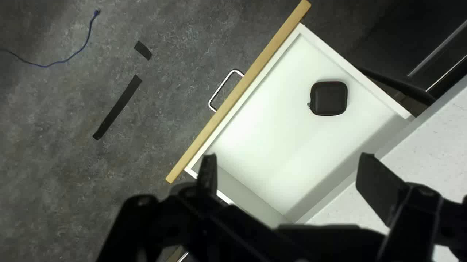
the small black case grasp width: 74 mm
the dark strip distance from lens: 1494 mm
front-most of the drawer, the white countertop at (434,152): the white countertop
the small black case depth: 561 mm
